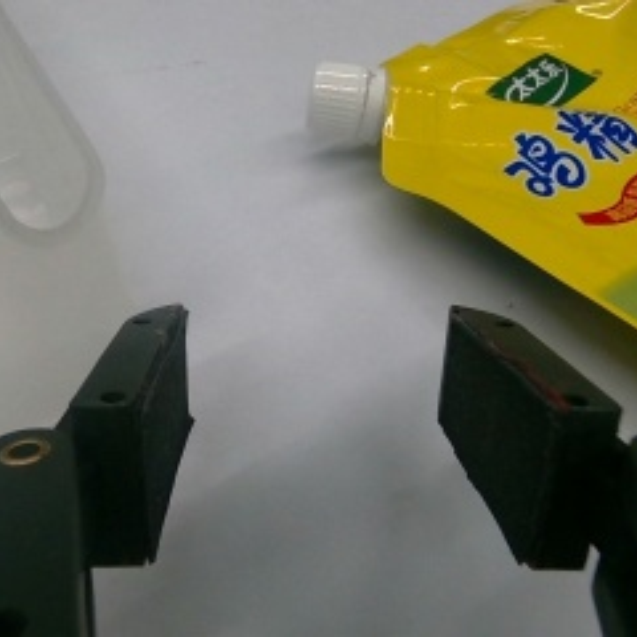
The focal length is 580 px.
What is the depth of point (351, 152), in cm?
17.9
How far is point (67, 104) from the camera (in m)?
0.216
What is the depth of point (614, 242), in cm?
12.9
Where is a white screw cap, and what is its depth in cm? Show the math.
Location: (349, 91)
Endpoints: (343, 142), (352, 66)
Span in the image = sqrt((352 - 343)^2 + (142 - 66)^2) = 77 px
Physical span ≈ 2.1 cm
Distance from the camera = focal length * physical span / span in the image = 580 * 2.1 / 77 = 15.8 cm
